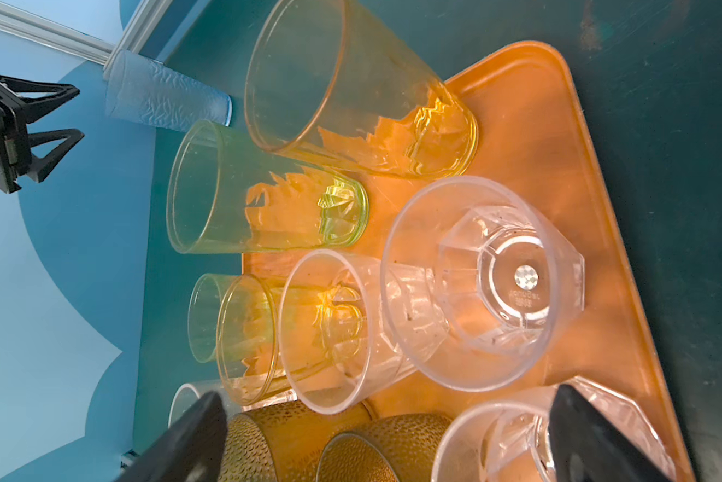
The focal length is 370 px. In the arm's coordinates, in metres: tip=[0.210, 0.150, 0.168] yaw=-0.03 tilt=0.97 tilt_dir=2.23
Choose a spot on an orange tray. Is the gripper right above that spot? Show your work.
Orange tray: at (515, 89)
Where the gripper would land: (502, 363)
Error right in the image ≈ -0.015 m, ignoring height (the point only appears right of the landing spot because of the viewpoint)
Error up in the image ≈ 0.150 m
Image right, in the arm's axes = (cos(yaw), sin(yaw)) = (cos(-0.03), sin(-0.03)) = (1.000, -0.030)
Image up, in the arm's axes = (-sin(yaw), cos(yaw)) = (0.030, 1.000)
Move = error right × image right + error up × image up = -0.015 × (1.000, -0.030) + 0.150 × (0.030, 1.000) = (-0.010, 0.150) m
New position = tip + move = (0.210, 0.150) + (-0.010, 0.150) = (0.200, 0.300) m
Length of the move = √((-0.010)² + 0.150²) = 0.150 m
Lined up (within 0.02 m)? 0.150 ≥ 0.02, so no
